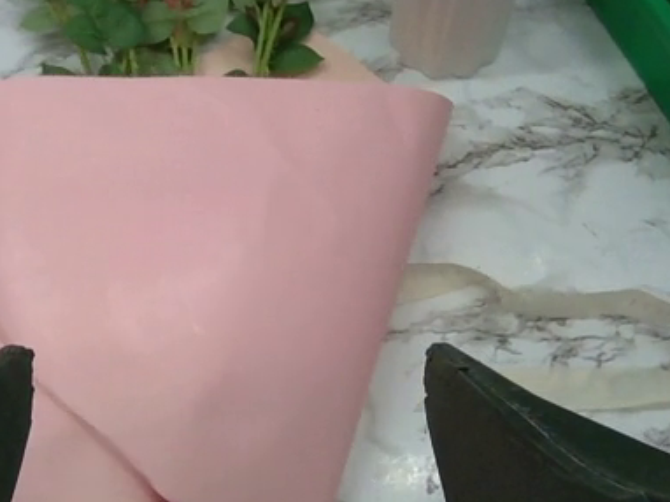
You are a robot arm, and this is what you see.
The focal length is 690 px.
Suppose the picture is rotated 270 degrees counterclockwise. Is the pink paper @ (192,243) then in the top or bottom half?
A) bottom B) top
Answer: B
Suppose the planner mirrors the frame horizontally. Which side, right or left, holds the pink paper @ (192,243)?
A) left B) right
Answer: B
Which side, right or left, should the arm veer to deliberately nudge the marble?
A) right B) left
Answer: A
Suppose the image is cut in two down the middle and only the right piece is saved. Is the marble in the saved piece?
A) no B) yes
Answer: B
